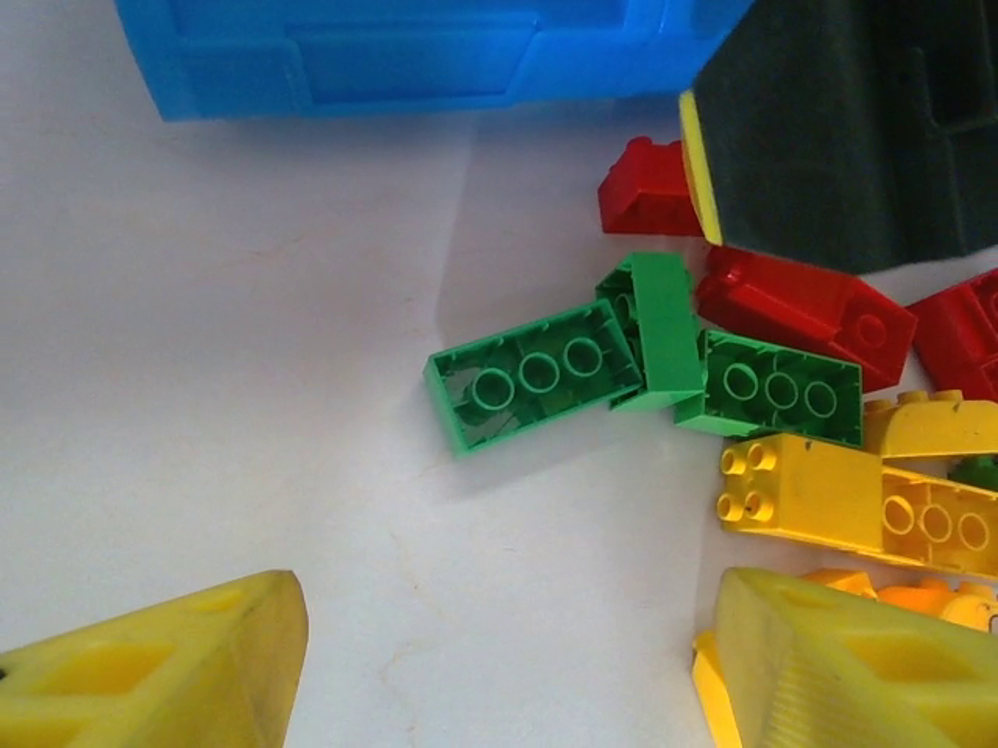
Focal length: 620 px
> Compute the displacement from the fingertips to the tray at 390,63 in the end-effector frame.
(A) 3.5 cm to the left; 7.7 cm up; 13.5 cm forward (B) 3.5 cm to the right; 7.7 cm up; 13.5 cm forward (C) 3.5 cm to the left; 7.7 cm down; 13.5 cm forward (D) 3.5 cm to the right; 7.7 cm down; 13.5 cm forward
(A)
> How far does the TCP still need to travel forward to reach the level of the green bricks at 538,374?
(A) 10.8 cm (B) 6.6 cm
(A)
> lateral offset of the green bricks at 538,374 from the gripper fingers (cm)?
1.0 cm to the right
